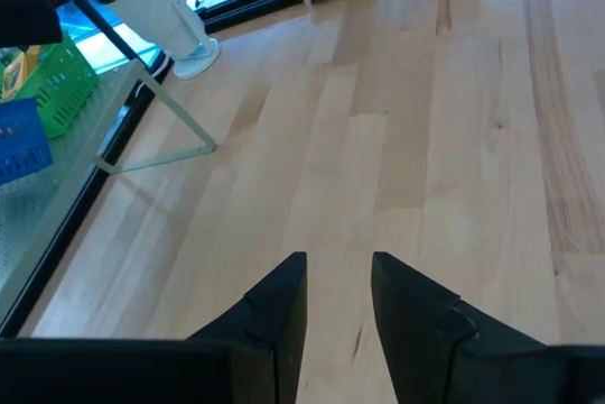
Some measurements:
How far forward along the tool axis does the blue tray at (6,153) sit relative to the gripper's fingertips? 20.6 centimeters.
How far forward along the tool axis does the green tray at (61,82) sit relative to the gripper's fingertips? 29.7 centimeters.
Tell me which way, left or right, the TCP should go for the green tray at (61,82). Left.
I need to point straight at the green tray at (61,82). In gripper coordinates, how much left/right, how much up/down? 26.4 centimeters to the left and 4.8 centimeters up.
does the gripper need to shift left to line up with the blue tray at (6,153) Yes.
